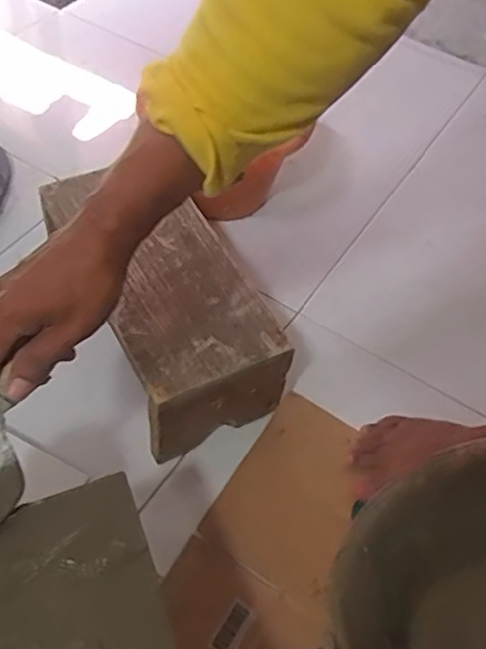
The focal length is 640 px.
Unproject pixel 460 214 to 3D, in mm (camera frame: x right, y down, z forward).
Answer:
(370, -186, 1124)

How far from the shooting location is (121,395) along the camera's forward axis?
78.1 cm

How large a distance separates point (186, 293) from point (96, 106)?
0.589 meters

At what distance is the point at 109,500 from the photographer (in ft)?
1.569

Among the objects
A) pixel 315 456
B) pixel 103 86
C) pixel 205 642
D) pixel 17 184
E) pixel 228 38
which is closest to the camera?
pixel 228 38

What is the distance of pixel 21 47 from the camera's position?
1233mm

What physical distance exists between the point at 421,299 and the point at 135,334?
1.715ft

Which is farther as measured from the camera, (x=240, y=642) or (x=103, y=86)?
(x=103, y=86)

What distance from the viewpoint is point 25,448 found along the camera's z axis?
27.03 inches

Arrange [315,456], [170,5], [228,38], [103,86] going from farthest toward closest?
[170,5], [103,86], [315,456], [228,38]

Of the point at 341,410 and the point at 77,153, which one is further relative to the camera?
the point at 77,153

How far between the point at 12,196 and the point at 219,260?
43.1cm

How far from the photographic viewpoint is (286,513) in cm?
72.5

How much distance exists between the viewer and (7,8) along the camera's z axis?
137.1 cm

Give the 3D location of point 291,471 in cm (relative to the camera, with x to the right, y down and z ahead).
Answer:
(5.6, 17.4, 75.6)

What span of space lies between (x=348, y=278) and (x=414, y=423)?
26.6cm

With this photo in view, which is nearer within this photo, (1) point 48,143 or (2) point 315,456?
(2) point 315,456

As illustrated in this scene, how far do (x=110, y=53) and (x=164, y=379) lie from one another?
3.476ft

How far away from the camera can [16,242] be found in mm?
936

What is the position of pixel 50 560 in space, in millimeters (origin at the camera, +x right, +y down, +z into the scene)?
(-138, 169, 448)

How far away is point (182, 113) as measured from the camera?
14.92 inches

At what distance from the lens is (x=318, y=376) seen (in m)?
0.839

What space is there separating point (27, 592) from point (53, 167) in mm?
787
